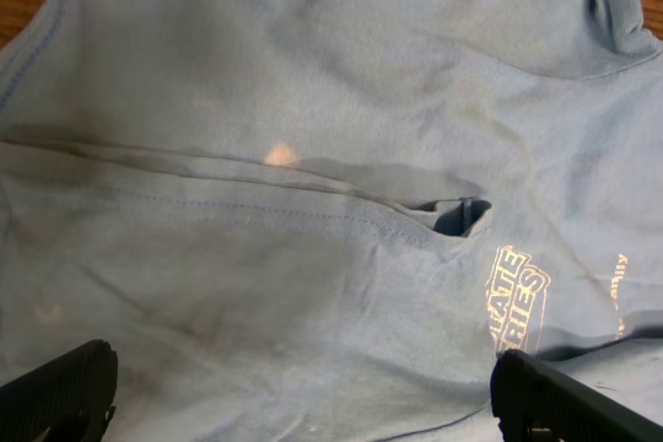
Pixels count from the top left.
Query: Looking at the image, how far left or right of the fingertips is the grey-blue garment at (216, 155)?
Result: 34 mm to the left, approximately.
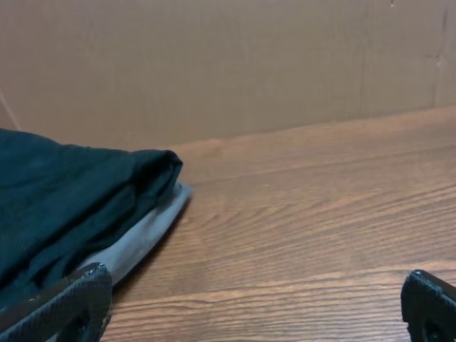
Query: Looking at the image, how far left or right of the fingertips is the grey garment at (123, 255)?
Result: 127 mm to the left, approximately.
